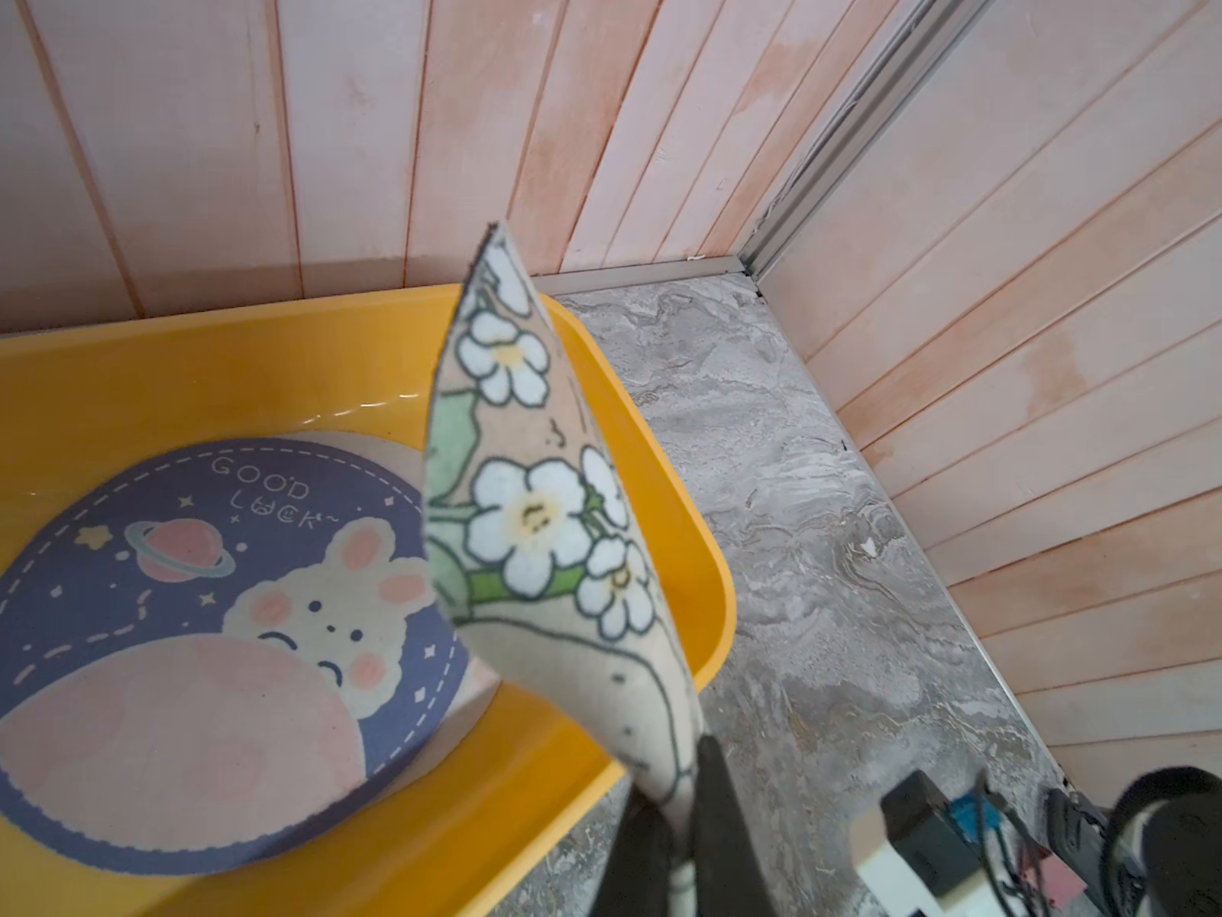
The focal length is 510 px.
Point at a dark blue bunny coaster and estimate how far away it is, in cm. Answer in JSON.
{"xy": [201, 635], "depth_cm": 22.3}
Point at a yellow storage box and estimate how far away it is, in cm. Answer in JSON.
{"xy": [201, 374], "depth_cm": 23.2}
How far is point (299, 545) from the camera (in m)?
0.25
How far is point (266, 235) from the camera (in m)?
0.28
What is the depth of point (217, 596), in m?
0.23
